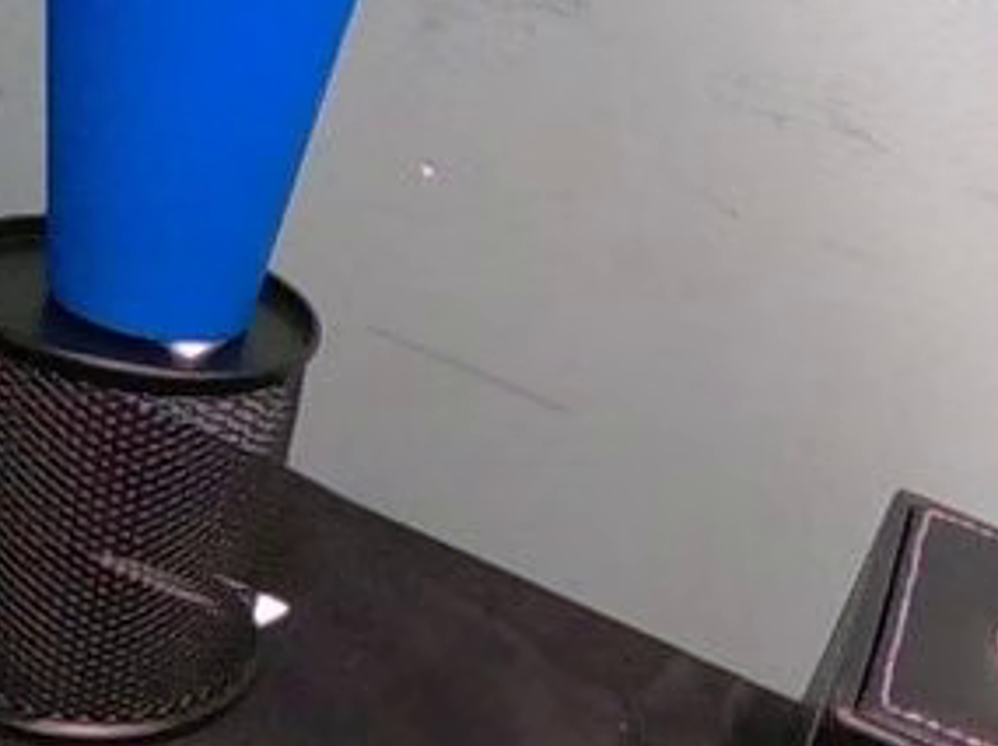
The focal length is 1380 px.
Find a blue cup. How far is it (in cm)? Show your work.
Pixel: (197, 19)
Edges: (51, 82), (301, 165)
Size in pixels = √((301 - 51)² + (165 - 82)²) = 263 px
Physical size ≈ 5.0 cm
Distance = focal length × physical size / size in pixels = 1380 × 5.0 / 263 = 26.2 cm
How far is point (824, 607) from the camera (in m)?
0.701
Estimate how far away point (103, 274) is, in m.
0.282
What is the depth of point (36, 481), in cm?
28.4
